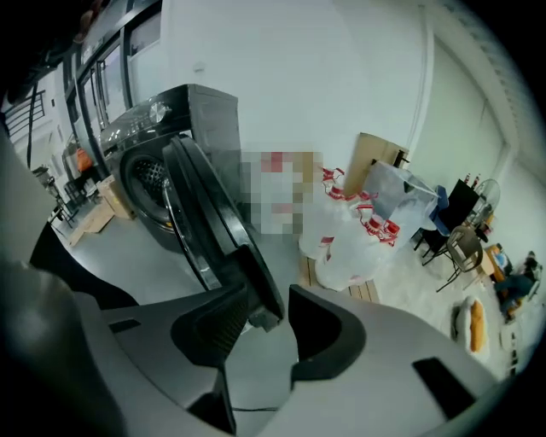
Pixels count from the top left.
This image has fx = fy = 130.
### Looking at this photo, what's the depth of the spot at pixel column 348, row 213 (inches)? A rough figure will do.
roughly 23 inches

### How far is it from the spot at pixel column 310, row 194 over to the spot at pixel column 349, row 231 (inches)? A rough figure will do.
roughly 14 inches

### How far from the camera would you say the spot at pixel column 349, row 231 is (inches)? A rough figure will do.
roughly 21 inches

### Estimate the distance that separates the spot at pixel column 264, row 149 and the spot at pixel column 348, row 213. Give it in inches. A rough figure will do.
roughly 33 inches

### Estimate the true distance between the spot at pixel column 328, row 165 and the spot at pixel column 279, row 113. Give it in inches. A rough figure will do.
roughly 24 inches

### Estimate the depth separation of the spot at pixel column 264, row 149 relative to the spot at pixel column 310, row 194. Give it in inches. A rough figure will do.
roughly 9 inches

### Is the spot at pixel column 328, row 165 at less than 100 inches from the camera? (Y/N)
Y

